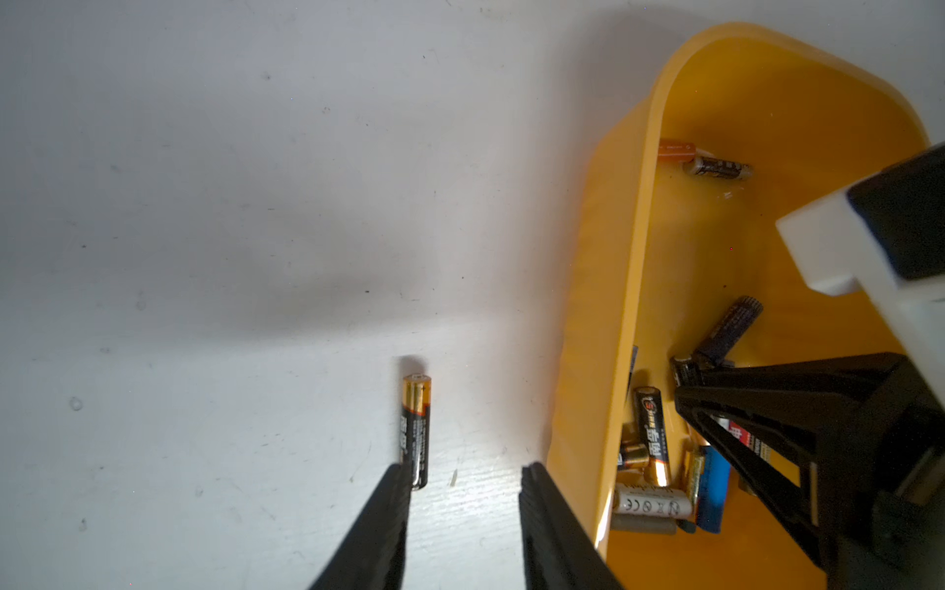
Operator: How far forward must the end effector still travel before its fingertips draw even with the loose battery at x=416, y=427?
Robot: 4.9 centimeters
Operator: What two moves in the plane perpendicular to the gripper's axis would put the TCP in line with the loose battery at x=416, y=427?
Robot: left 2.4 centimeters, down 3.6 centimeters
